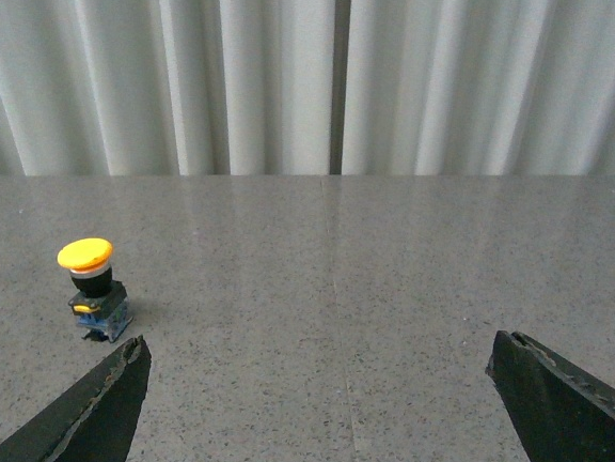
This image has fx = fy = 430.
The yellow cap seen at x=87, y=255 is approximately 38 mm in width.
The yellow cap seen at x=87, y=255 sits 309 mm from the camera.
